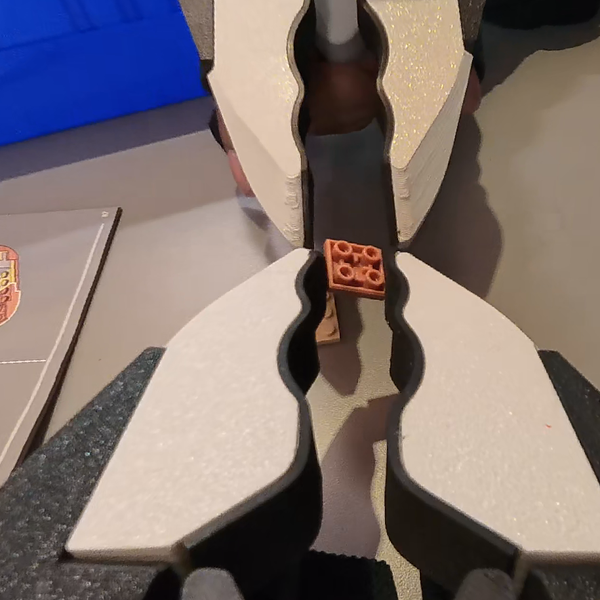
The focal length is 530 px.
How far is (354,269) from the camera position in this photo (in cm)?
13.8

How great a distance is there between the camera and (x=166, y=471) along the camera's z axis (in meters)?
0.073

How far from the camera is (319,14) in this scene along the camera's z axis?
0.183 metres

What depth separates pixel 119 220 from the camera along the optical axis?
0.866 feet

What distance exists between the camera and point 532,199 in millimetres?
230

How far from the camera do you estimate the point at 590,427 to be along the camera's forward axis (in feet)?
0.243

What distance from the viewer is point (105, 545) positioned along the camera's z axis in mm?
65
